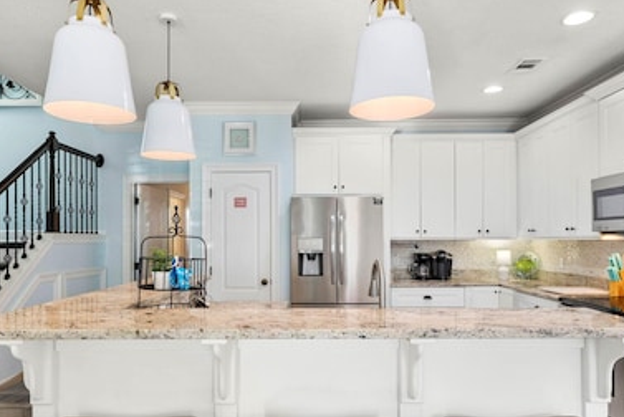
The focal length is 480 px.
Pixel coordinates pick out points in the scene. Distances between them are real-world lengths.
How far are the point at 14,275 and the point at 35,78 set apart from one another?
1602mm

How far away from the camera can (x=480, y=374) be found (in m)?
1.69

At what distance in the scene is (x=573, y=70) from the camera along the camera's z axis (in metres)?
3.78

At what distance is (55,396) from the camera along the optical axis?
1.68 metres

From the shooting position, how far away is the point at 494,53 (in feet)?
11.3

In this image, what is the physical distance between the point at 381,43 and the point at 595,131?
293 cm

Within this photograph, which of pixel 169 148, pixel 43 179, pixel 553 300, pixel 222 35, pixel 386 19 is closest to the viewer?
pixel 386 19

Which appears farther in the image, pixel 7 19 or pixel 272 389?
pixel 7 19

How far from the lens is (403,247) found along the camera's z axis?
17.1ft

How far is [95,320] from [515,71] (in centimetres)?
348

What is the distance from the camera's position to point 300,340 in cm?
168

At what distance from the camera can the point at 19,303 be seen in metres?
3.87

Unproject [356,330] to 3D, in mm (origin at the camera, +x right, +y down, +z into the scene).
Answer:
(134, 373, 1434)

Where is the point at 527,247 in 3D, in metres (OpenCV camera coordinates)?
(2.29, 0.43, 5.14)

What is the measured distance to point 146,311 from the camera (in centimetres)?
183

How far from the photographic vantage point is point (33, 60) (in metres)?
3.45

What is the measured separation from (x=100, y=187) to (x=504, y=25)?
14.5ft

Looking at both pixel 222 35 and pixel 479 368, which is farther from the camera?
pixel 222 35

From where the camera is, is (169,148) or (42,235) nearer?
(169,148)

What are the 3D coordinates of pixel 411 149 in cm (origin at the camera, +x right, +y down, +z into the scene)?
(101, -58, 498)

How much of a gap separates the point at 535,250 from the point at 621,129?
77.4 inches

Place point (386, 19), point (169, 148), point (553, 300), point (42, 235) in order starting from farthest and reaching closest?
point (42, 235) → point (553, 300) → point (169, 148) → point (386, 19)

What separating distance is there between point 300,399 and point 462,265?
12.9ft
